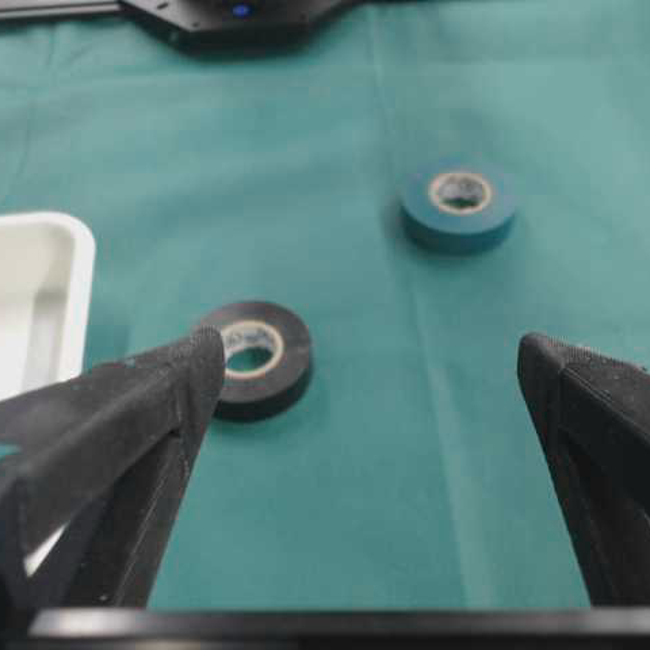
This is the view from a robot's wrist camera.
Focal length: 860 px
**Can the hand, opened 0.03 metres, get around the blue roll near (459,202)? (yes/no)**
no

**So how far away from us is the black tape near (263,392) in this picture, in metres?**
The camera is separated from the black tape near (263,392) by 0.426 metres.

**So how far away from us is the blue roll near (459,202) in this picture, in metres?**
Measured from the camera, the blue roll near (459,202) is 0.530 metres away.

